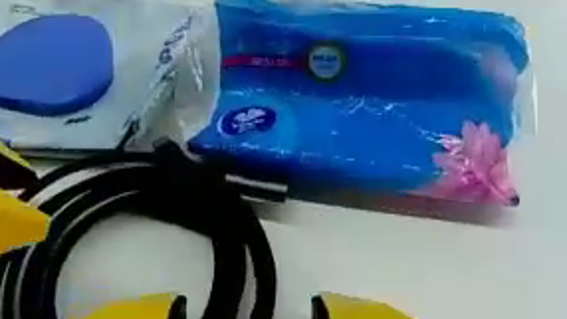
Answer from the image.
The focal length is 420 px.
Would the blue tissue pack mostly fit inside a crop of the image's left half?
No.
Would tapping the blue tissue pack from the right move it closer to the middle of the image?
Yes.
